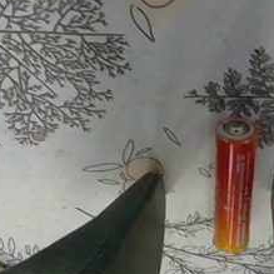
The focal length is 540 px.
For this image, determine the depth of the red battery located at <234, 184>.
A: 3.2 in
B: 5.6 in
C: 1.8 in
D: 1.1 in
B
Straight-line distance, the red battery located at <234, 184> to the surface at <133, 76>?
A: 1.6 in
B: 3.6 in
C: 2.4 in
A
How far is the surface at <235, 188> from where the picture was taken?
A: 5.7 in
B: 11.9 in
A
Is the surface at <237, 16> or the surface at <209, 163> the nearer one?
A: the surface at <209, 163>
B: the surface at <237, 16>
B
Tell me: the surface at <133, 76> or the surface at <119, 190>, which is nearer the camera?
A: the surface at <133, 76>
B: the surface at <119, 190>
A
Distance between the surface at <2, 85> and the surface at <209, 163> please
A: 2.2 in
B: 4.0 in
A
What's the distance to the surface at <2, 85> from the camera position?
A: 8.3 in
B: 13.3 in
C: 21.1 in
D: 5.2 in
D
